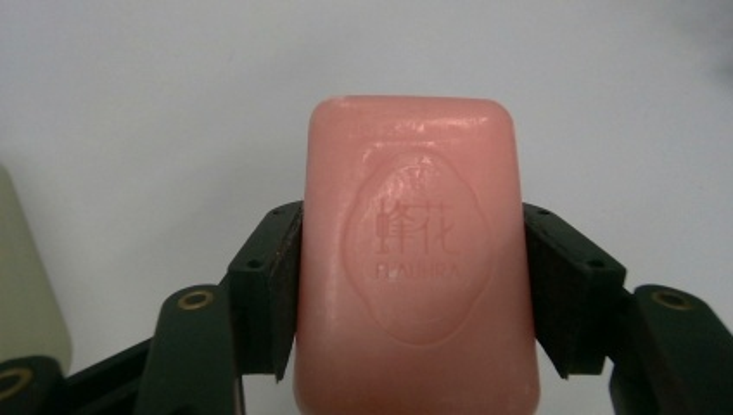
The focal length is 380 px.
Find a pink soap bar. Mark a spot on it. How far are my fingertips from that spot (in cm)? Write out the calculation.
Where the fingertips would meet: pixel (398, 232), depth ≈ 11.4 cm
Pink soap bar: pixel (415, 341), depth ≈ 7.5 cm
Forward = object depth − fingertip depth = 7.5 − 11.4 = -3.9 cm
Right of the fingertips ≈ 0.0 cm
Down from the fingertips ≈ 1.9 cm
Total distance = √(forward² + right² + down²) = √((-3.9)² + 0.0² + 1.9²) = 4.3 cm
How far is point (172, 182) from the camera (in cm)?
17.4
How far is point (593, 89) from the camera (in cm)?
20.7
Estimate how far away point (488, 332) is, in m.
0.076
